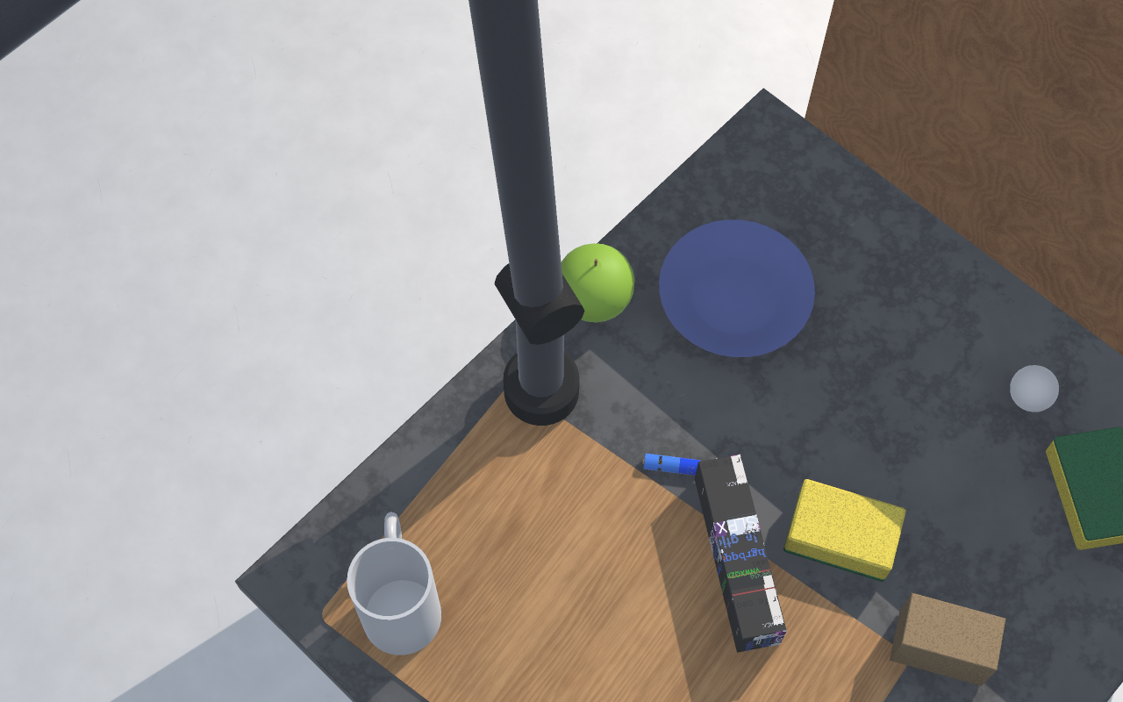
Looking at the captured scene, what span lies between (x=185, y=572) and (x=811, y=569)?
962 mm

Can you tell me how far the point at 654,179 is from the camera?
2.284 m

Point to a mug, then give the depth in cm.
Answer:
(395, 590), 136.3 cm

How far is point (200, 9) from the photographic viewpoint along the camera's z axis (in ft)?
7.922

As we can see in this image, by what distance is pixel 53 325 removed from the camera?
2.181 meters

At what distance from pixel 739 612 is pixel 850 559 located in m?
0.113

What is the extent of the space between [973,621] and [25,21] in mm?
895

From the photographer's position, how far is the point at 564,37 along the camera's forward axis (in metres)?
2.393

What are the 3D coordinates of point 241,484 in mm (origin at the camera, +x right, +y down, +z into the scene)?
(-424, 177, 2079)

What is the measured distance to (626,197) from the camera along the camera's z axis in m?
2.270

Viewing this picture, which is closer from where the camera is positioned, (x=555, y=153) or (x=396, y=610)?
(x=396, y=610)

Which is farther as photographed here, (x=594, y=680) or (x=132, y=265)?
(x=132, y=265)

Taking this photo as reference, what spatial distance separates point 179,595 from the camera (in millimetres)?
2014

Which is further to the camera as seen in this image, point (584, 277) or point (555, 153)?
point (555, 153)

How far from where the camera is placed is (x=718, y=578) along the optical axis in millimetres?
1370

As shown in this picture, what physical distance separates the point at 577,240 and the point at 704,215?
2.350 ft

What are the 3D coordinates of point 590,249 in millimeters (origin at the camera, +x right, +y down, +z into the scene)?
(27, -93, 1443)

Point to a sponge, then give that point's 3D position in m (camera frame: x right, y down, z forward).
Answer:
(1090, 484), at (0.465, 0.118, 1.379)

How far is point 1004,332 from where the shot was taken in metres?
1.479
